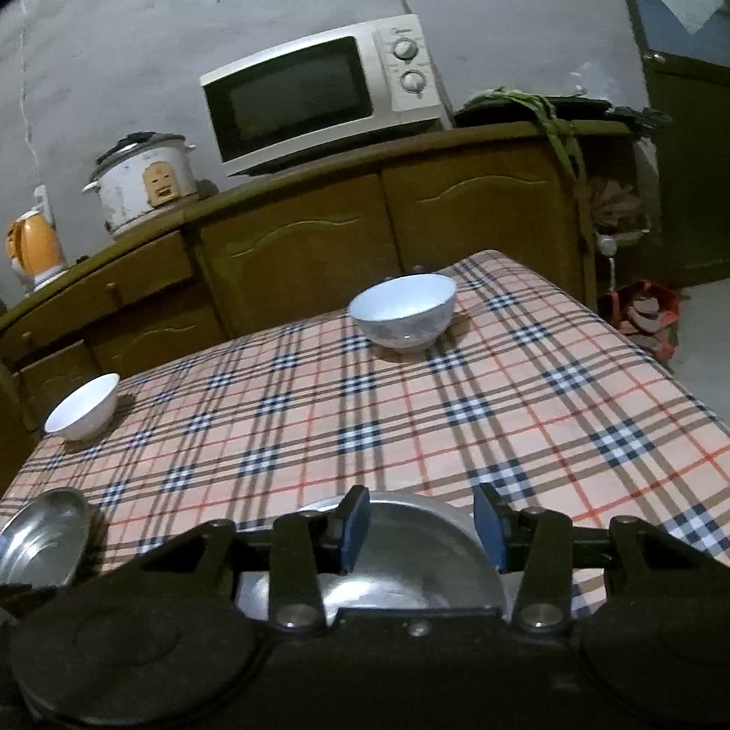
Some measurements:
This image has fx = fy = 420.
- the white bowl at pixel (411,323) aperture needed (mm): 111
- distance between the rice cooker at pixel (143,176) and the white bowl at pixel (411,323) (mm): 846
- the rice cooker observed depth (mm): 745
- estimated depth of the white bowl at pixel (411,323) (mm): 444
